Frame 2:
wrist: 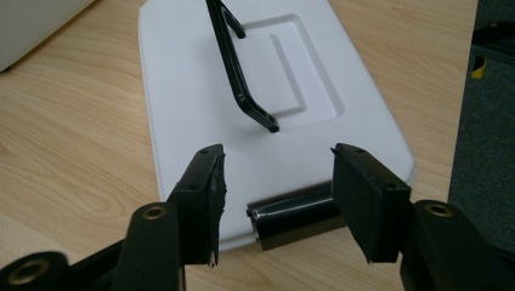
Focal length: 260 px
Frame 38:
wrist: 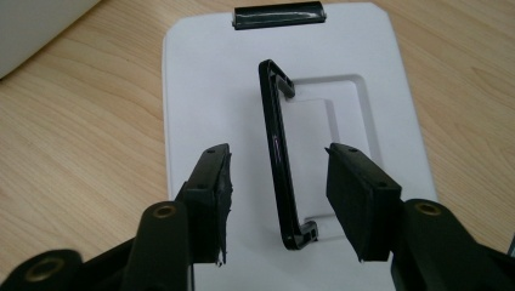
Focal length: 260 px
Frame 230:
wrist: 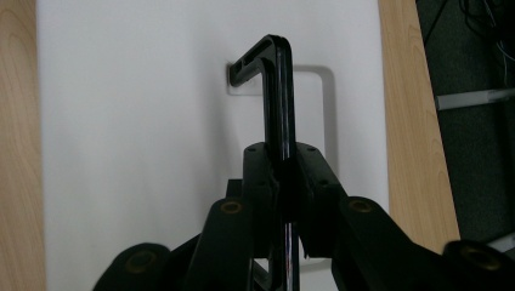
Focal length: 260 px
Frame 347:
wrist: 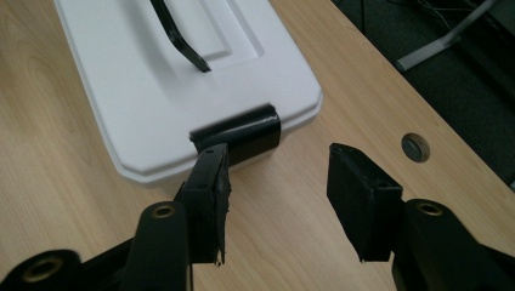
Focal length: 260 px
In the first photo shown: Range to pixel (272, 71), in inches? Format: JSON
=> {"answer_in": 8.3}
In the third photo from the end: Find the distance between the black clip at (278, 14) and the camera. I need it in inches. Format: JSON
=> {"answer_in": 7.6}
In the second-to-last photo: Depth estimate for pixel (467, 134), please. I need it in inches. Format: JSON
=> {"answer_in": 50.6}
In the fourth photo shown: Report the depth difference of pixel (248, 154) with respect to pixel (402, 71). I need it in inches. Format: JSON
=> {"answer_in": -43.7}
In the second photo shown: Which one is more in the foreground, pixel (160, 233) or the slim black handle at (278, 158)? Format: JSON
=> {"answer": "pixel (160, 233)"}
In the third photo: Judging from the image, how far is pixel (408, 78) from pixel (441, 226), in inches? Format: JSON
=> {"answer_in": 8.5}
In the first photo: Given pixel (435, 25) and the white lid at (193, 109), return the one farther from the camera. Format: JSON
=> {"answer": "pixel (435, 25)"}
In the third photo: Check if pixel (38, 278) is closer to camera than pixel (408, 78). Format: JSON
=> {"answer": true}
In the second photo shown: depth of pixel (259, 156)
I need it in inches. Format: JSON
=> {"answer_in": 6.8}
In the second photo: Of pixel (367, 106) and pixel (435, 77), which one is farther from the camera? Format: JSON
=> {"answer": "pixel (435, 77)"}
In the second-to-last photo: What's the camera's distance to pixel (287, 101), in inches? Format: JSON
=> {"answer_in": 3.9}
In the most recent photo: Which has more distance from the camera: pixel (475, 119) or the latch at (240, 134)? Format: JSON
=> {"answer": "pixel (475, 119)"}
